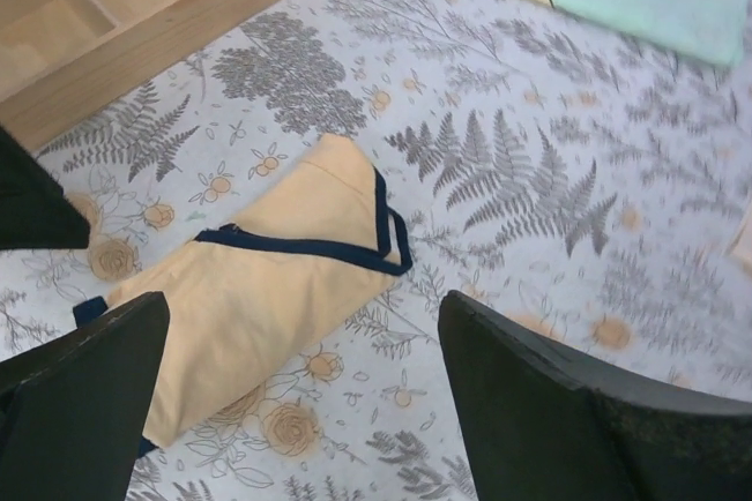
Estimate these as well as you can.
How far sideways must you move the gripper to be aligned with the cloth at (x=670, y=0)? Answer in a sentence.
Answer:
The left-right offset of the cloth at (x=670, y=0) with respect to the end effector is 11.4 inches right.
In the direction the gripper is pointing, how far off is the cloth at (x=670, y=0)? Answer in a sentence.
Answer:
Moving straight along its axis, the tool tip reaches the level of the cloth at (x=670, y=0) after 12.3 inches.
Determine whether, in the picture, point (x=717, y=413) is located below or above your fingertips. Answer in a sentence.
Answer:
Point (x=717, y=413) appears below the fingertips in the picture.
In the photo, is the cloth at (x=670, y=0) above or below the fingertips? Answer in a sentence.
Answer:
In the photo, the cloth at (x=670, y=0) is above the fingertips.
